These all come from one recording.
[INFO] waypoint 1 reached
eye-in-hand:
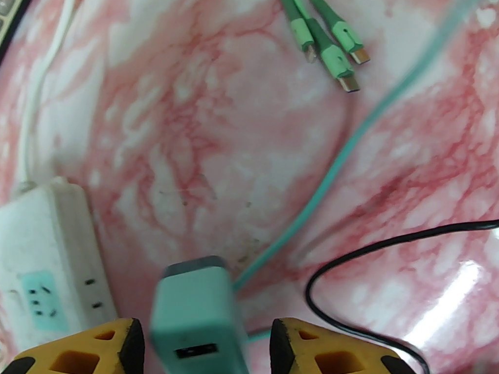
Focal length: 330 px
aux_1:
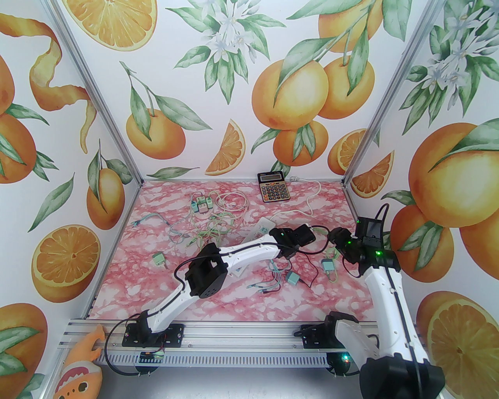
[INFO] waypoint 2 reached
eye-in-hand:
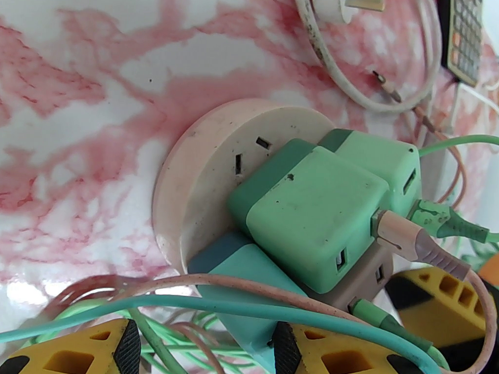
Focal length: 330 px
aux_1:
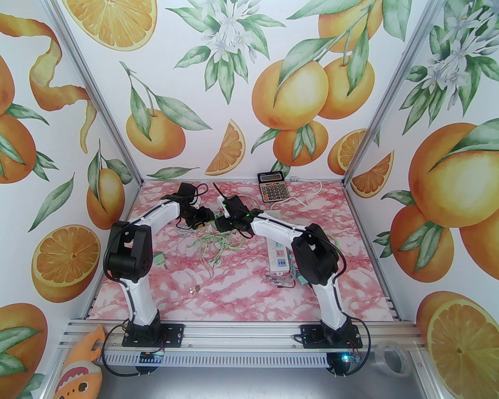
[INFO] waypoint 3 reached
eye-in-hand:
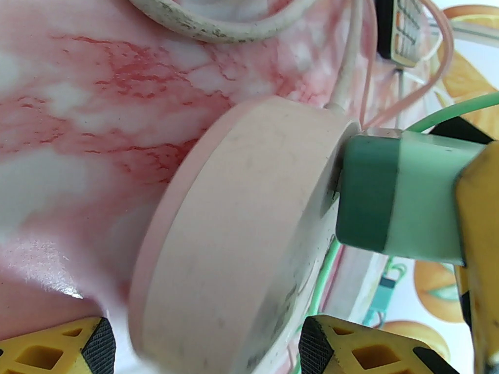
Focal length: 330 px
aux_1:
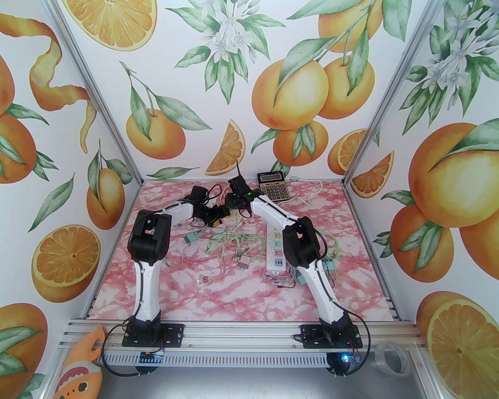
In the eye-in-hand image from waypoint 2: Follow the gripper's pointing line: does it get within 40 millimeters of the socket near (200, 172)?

Yes.

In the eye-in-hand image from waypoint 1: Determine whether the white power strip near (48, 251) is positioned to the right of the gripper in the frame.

No.

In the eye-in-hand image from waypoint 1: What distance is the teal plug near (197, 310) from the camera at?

89 millimeters.

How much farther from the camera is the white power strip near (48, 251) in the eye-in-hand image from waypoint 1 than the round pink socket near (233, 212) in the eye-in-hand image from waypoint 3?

84 millimeters.

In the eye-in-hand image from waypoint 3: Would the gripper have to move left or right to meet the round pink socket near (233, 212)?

Right.

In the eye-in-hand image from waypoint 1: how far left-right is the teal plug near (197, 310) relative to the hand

Right: 3 millimeters.

